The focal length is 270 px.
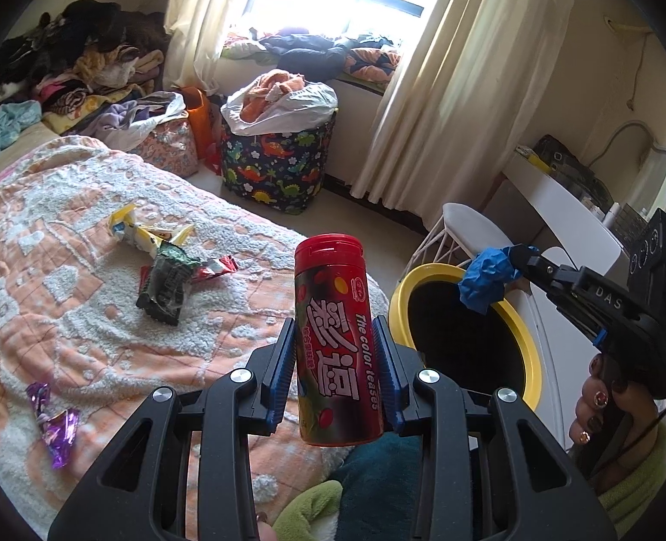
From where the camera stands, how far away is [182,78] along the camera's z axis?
1074 mm

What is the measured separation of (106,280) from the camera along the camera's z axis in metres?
0.206

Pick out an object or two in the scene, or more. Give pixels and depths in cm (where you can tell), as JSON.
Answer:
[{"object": "purple wrapper", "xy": [53, 421]}, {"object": "red candy canister", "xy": [334, 335], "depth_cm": 9.4}, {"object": "red wrapper", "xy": [218, 268], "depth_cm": 26.1}, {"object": "white desk", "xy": [564, 206]}, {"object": "floral bag", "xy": [169, 141], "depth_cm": 98.8}, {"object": "dinosaur-print laundry bag", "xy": [276, 163], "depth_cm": 103.5}]

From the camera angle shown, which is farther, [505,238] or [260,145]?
[260,145]

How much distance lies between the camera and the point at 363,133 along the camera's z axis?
123.4cm

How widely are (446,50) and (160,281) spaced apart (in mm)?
1309

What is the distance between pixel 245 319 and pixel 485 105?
129.4 cm

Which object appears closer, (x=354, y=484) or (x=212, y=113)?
(x=354, y=484)

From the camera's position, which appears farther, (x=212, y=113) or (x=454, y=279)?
(x=212, y=113)

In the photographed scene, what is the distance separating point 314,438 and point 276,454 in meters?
0.124

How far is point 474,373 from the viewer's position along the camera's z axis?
1.344ft

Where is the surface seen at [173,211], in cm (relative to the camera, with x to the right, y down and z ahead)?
(-21.2, -7.7, 29.9)

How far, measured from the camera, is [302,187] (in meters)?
1.176

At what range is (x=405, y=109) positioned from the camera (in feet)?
3.315

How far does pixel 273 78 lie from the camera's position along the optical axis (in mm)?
887

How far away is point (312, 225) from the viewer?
1.258m

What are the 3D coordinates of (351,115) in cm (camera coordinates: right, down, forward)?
(9.9, -79.9, 120.1)

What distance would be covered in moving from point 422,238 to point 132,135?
161.4 centimetres
